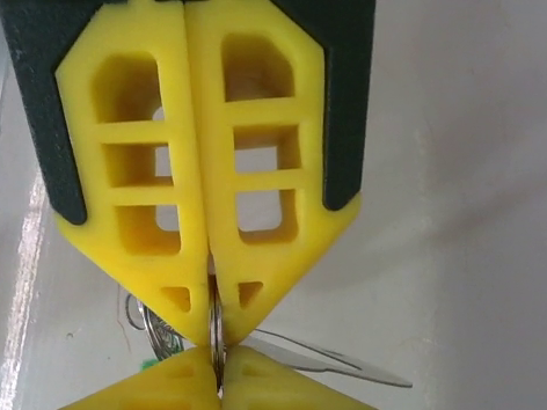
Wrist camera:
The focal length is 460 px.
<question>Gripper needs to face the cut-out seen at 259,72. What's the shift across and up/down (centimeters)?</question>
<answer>0.6 right and 5.9 up</answer>
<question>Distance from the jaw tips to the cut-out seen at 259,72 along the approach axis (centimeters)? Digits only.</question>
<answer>0.9</answer>
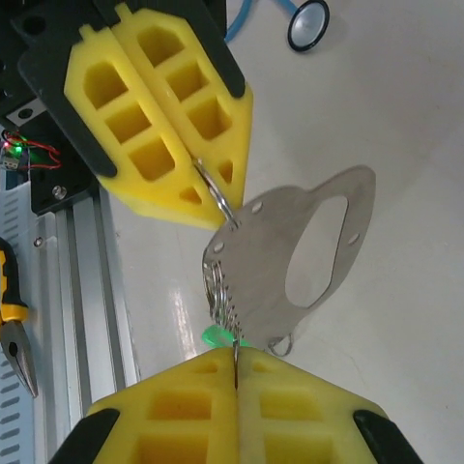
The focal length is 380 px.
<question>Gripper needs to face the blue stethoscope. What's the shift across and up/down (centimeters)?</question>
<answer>6.6 right and 8.7 up</answer>
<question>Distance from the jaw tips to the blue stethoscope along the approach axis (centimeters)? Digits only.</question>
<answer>32.5</answer>
